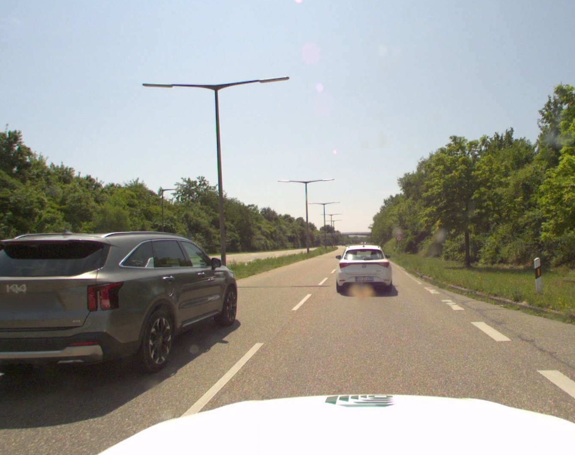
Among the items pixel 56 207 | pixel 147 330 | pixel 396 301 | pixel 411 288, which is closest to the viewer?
pixel 147 330

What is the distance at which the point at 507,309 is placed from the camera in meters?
8.48

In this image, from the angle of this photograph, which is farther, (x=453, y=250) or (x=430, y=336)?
(x=453, y=250)

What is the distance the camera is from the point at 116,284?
4608mm

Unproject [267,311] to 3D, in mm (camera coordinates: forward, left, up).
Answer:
(9601, 362, -1892)

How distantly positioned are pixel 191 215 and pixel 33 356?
66.3 meters

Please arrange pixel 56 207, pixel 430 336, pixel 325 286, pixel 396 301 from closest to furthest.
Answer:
pixel 430 336, pixel 396 301, pixel 325 286, pixel 56 207

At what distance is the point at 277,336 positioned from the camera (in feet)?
22.9

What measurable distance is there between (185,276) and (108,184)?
58.5 meters

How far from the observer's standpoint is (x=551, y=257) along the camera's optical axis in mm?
18535

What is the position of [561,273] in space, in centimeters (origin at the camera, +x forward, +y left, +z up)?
(1611, -1181, -195)

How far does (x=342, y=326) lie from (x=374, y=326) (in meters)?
0.60

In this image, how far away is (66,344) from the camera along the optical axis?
398 centimetres

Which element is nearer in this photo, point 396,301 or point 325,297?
point 396,301

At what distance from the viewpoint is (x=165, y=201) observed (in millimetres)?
66526

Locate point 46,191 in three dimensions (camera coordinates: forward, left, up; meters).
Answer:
(44.67, 22.70, 3.41)

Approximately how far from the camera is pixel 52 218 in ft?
133

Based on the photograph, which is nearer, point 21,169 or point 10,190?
point 10,190

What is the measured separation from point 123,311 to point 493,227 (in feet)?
87.7

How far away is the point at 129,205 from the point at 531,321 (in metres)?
56.1

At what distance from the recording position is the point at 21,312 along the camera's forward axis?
3883mm

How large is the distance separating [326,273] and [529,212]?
11366 millimetres

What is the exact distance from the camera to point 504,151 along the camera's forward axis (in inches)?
1640
